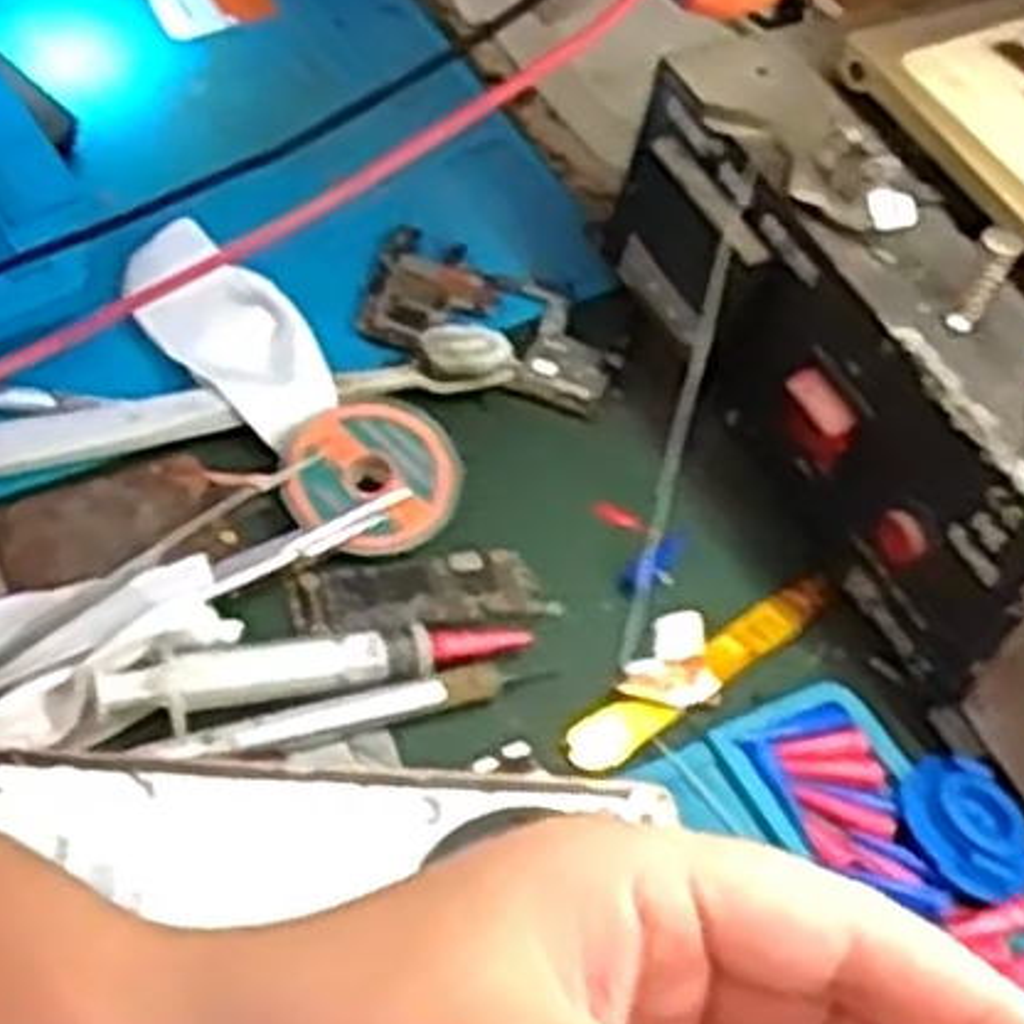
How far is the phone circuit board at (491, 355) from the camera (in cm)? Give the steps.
Opposite edges: (363, 294), (611, 383)
Physical span across the view ≈ 7.6 cm
Span in pixels = √((611 − 363)² + (383 − 294)²) = 263 px
Focal length ≈ 1710 px
Depth = focal length × physical span ÷ span in pixels = 1710 × 7.6 ÷ 263 = 49.4 cm
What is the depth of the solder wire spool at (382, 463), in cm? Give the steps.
Opposite edges: (282, 487), (462, 487)
Physical span across the view ≈ 4.7 cm
Span in pixels = 462 − 282 = 180 px
Depth = focal length × physical span ÷ span in pixels = 1710 × 4.7 ÷ 180 = 44.6 cm
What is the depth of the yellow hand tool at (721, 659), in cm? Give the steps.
Opposite edges: (568, 764), (826, 583)
Physical span across the view ≈ 7.8 cm
Span in pixels = √((826 − 568)² + (764 − 583)²) = 315 px
Depth = focal length × physical span ÷ span in pixels = 1710 × 7.8 ÷ 315 = 42.3 cm
